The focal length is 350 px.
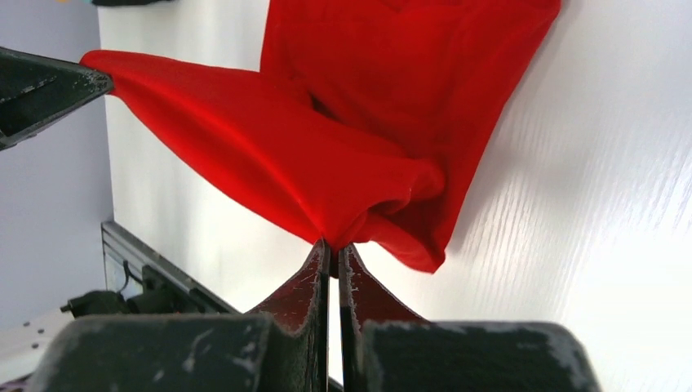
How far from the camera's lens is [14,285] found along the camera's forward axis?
2.235 ft

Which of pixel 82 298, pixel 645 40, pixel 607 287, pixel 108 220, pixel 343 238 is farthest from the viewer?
pixel 108 220

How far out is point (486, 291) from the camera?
0.275 m

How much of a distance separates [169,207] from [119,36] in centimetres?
29.6

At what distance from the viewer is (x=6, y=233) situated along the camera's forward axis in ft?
2.140

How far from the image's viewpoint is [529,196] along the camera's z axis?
245 mm

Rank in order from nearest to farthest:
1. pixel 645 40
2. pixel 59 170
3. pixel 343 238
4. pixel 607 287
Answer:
pixel 343 238, pixel 645 40, pixel 607 287, pixel 59 170

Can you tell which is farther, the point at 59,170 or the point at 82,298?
the point at 59,170

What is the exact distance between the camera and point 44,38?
0.624 m

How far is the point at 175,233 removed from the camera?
1.882 feet

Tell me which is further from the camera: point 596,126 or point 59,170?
point 59,170

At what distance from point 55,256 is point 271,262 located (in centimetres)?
59.0

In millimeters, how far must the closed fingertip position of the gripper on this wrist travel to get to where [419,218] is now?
140

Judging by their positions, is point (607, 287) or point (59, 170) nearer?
point (607, 287)

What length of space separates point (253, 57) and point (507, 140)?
0.284m

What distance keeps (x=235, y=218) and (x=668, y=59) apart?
1.423 ft

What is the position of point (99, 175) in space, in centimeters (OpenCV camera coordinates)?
(-53.1, -4.8, 75.0)

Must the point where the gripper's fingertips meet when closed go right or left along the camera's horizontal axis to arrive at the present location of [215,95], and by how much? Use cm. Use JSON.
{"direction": "left", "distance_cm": 8.1}

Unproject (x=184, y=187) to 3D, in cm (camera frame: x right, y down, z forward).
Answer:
(-24.5, -1.7, 53.1)

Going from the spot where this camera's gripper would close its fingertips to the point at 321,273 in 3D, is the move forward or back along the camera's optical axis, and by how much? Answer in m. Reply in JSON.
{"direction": "back", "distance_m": 0.046}

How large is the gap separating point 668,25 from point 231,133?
24.7 centimetres

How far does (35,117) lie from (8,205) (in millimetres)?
562

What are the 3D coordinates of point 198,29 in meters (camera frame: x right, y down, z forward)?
(-0.188, -0.214, 0.444)

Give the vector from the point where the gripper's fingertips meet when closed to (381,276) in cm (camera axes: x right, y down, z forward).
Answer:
(3.7, 5.3, 18.5)

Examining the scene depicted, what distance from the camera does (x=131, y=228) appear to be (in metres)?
0.683

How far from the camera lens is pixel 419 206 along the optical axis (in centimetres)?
27.5

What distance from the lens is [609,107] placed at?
8.30 inches
